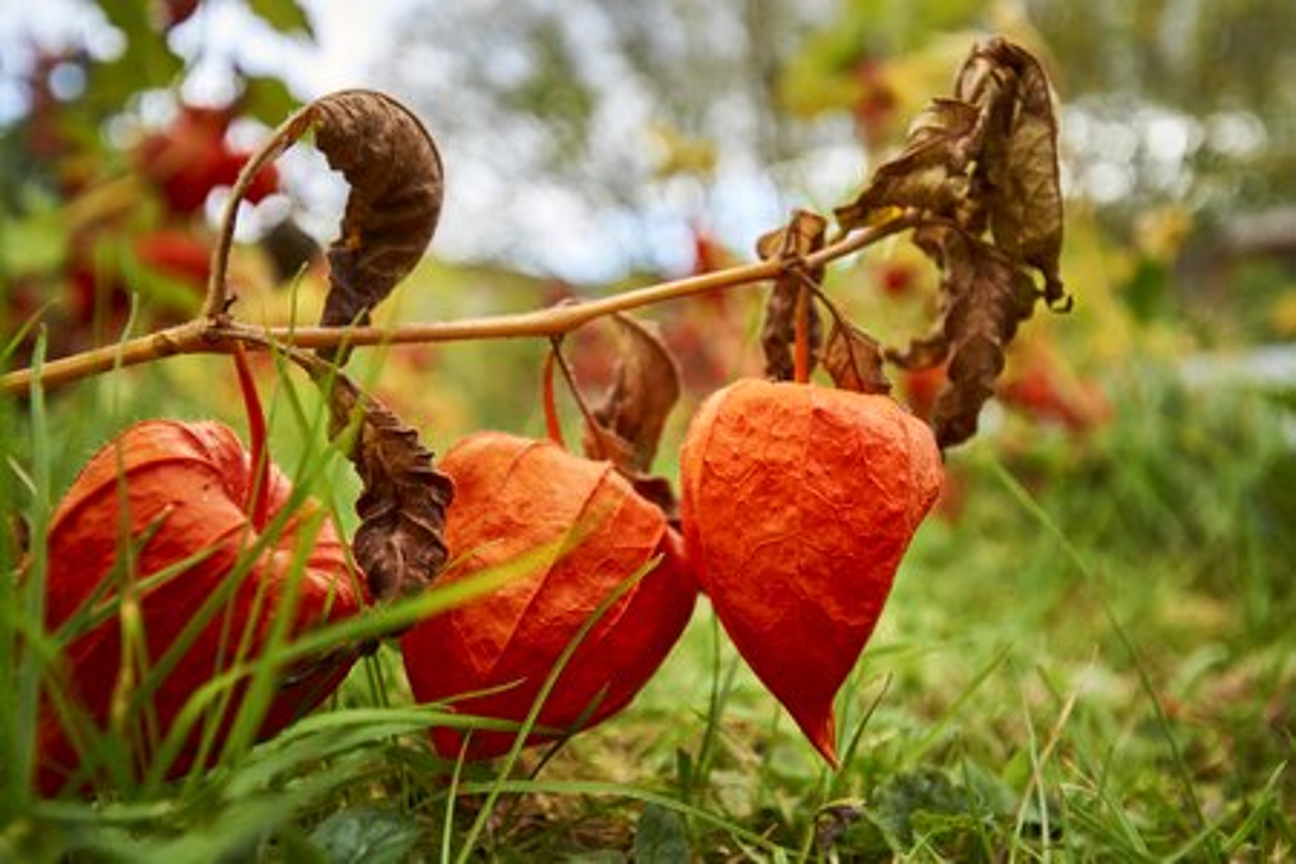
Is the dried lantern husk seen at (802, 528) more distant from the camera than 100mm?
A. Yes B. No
A
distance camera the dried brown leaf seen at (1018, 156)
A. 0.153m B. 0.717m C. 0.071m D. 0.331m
D
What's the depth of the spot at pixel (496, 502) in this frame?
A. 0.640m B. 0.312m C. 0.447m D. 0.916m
B
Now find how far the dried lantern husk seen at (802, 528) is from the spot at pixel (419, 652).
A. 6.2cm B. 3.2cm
A
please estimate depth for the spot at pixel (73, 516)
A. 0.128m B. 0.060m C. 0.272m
C
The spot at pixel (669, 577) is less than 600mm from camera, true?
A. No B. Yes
B
